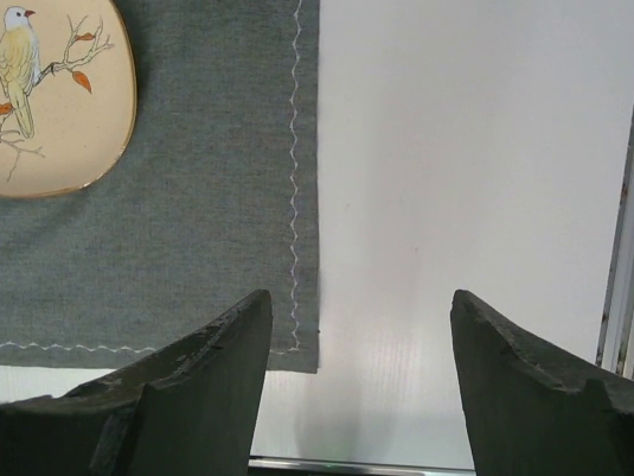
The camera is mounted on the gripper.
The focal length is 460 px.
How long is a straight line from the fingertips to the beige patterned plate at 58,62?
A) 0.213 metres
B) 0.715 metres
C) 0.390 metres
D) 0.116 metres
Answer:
C)
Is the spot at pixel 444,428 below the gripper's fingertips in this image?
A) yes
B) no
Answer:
A)
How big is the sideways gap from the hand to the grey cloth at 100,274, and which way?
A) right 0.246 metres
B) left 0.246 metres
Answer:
B)
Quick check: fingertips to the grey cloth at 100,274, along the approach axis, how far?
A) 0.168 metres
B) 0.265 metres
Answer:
A)
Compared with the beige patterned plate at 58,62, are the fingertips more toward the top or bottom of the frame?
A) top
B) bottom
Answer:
B)
